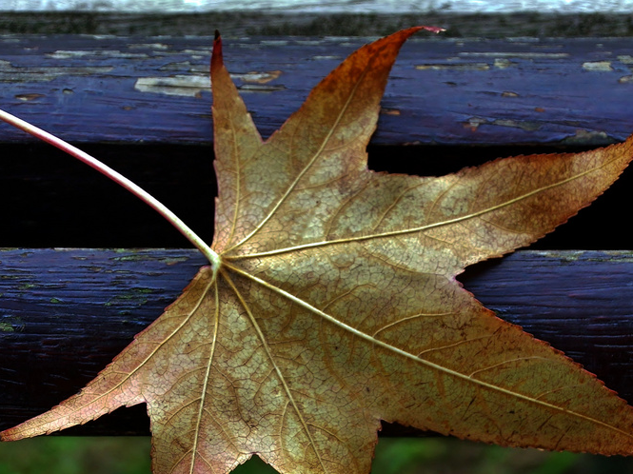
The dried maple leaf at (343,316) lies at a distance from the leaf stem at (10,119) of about 8.0 cm.
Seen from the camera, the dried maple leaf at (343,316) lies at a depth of 24.3 cm.
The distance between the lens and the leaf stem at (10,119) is 25.2 cm.
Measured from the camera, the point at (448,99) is 26.4 cm away.
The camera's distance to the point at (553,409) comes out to 23.1 cm.
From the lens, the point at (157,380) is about 24.1 cm away.
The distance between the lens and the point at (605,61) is 27.0 cm.
